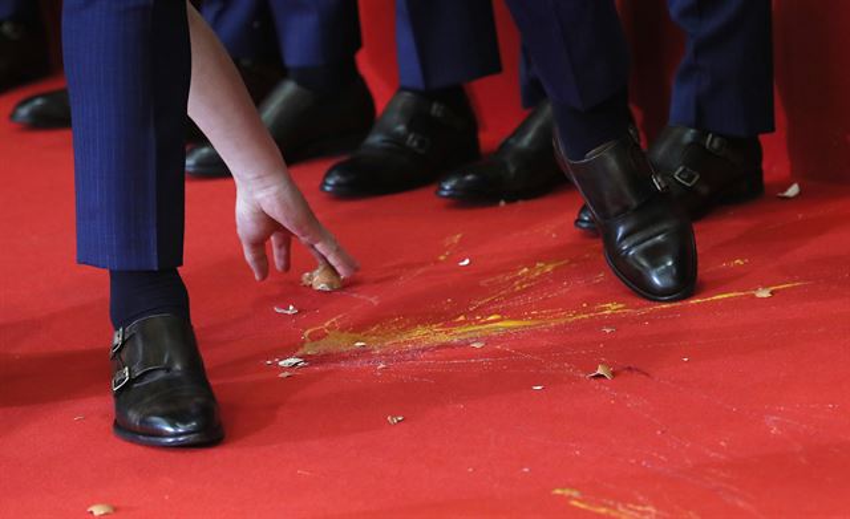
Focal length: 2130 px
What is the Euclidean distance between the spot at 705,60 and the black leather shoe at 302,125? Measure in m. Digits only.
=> 0.68
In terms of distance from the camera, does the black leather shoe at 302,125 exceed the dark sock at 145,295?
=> Yes
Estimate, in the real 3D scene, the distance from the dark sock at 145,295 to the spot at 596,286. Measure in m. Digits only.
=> 0.52
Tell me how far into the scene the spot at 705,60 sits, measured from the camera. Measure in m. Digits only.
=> 2.50
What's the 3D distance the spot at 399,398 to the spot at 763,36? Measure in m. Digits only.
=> 0.75
